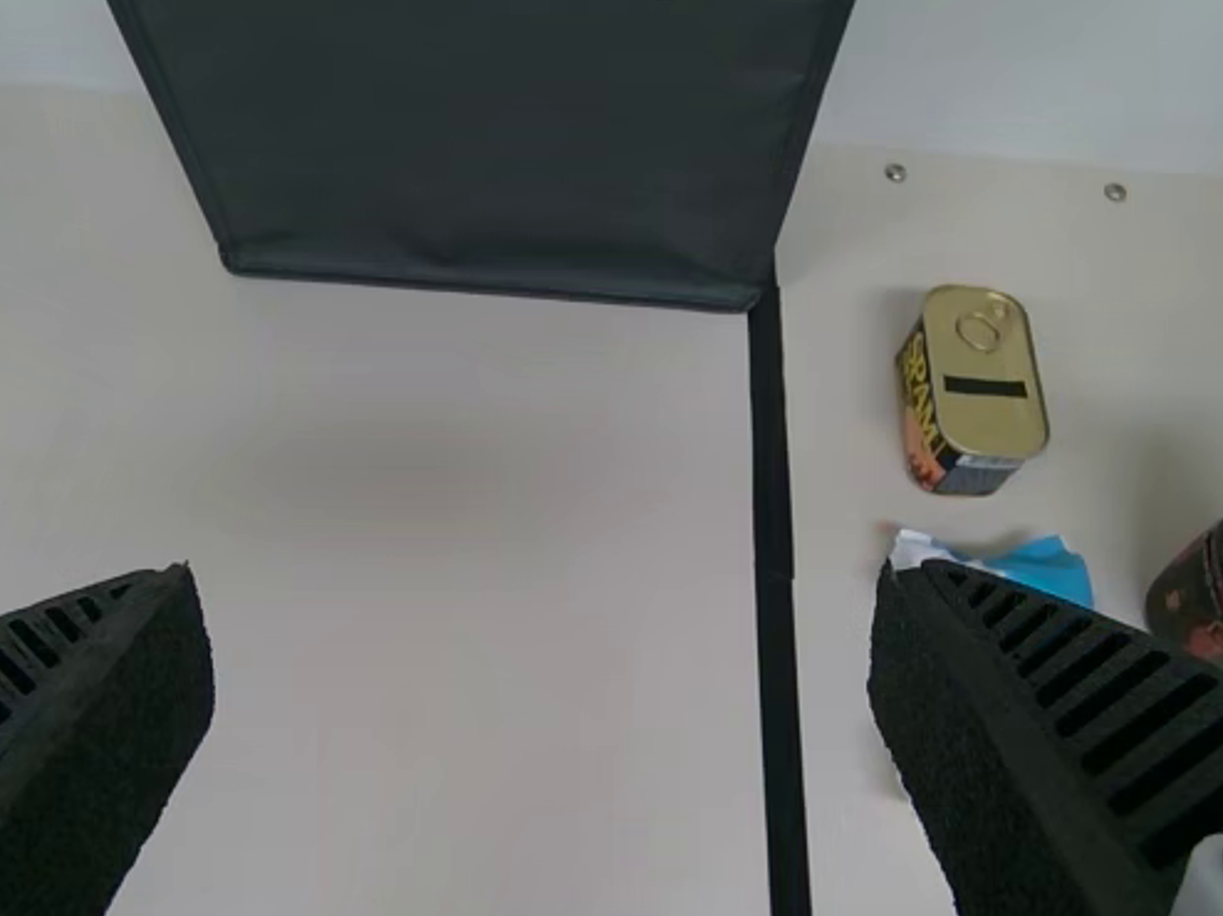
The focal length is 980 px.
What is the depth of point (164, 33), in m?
0.393
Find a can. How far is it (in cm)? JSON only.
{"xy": [974, 419], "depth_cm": 46.4}
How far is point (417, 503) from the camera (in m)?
0.474
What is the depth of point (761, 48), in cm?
39.2
